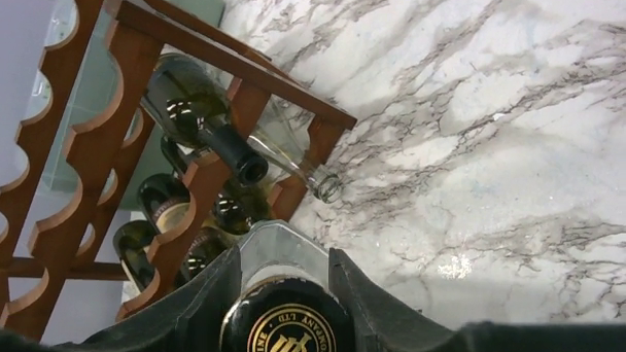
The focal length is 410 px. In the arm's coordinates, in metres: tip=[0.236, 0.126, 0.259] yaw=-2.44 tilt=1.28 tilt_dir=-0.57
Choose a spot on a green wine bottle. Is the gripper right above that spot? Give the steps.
Green wine bottle: pixel (185, 102)
Where the gripper would land: (514, 289)
Error right in the picture ≈ -0.208 m
Error up in the picture ≈ 0.180 m
Picture right, in the arm's axes = (cos(yaw), sin(yaw)) = (cos(-2.44), sin(-2.44)) = (-0.764, -0.645)
Picture up, in the arm's axes = (-sin(yaw), cos(yaw)) = (0.645, -0.764)
Move = error right × picture right + error up × picture up = -0.208 × (-0.764, -0.645) + 0.180 × (0.645, -0.764) = (0.275, -0.003) m
Target = tip + move = (0.236, 0.126) + (0.275, -0.003) = (0.511, 0.123) m
Length of the move = √(0.275² + (-0.003)²) = 0.275 m
Lined up (within 0.02 m)? 0.275 ≥ 0.02, so no
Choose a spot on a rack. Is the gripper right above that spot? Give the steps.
Rack: pixel (146, 23)
Where the gripper would land: (514, 289)
Error right in the picture ≈ -0.134 m
Error up in the picture ≈ 0.182 m
Picture right, in the arm's axes = (cos(yaw), sin(yaw)) = (cos(-2.44), sin(-2.44)) = (-0.764, -0.645)
Picture up, in the arm's axes = (-sin(yaw), cos(yaw)) = (0.645, -0.764)
Move = error right × picture right + error up × picture up = -0.134 × (-0.764, -0.645) + 0.182 × (0.645, -0.764) = (0.220, -0.053) m
Target = tip + move = (0.236, 0.126) + (0.220, -0.053) = (0.456, 0.073) m
Length of the move = √(0.220² + (-0.053)²) = 0.226 m
Lined up (within 0.02 m)? 0.226 ≥ 0.02, so no
